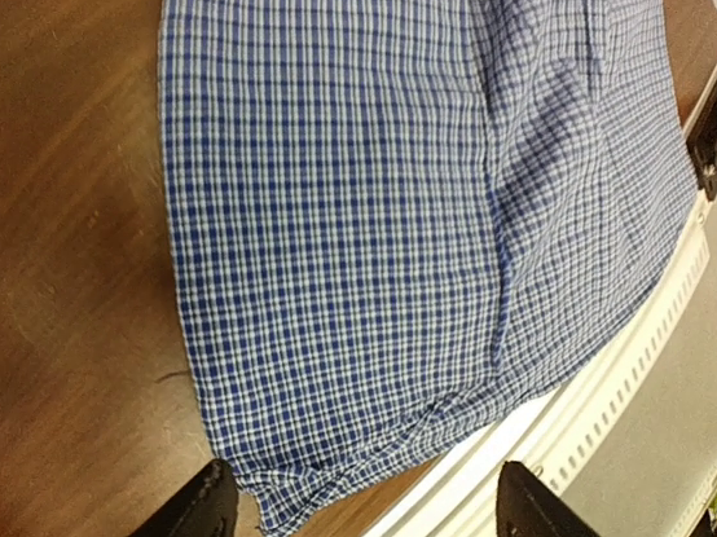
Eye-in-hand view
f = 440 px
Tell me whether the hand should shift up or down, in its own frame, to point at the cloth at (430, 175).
Up.
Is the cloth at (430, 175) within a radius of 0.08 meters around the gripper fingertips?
Nope.
